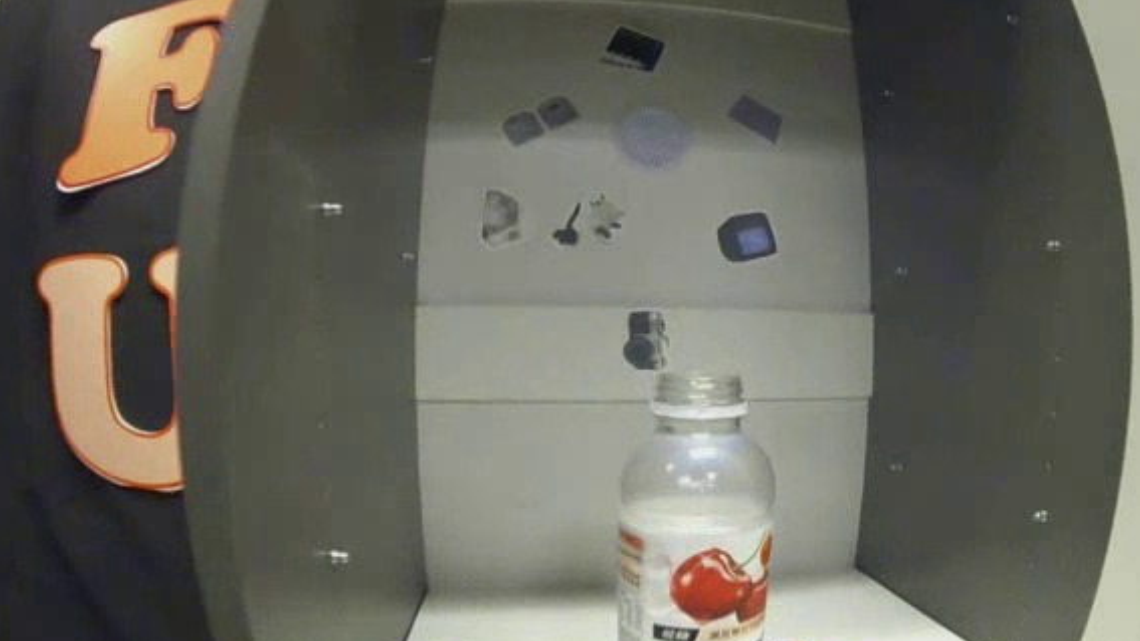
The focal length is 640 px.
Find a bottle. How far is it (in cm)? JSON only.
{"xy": [696, 477], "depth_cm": 23.7}
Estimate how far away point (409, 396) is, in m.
0.426
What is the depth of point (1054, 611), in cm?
25.7
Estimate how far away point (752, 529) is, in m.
0.233
